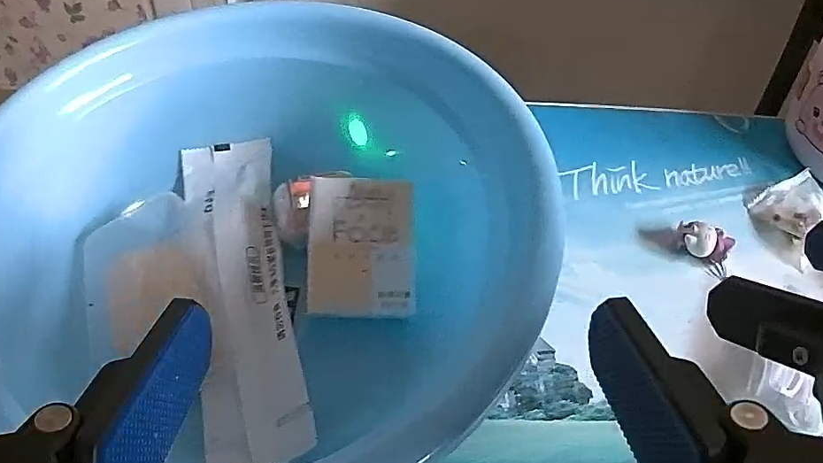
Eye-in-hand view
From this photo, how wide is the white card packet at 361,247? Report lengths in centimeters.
4.5
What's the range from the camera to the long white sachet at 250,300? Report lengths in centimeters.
23.5
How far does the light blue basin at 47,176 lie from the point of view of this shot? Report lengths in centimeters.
22.5
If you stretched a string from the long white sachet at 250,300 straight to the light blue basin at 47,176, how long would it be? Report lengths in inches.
4.7
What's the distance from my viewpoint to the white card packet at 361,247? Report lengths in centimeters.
23.1
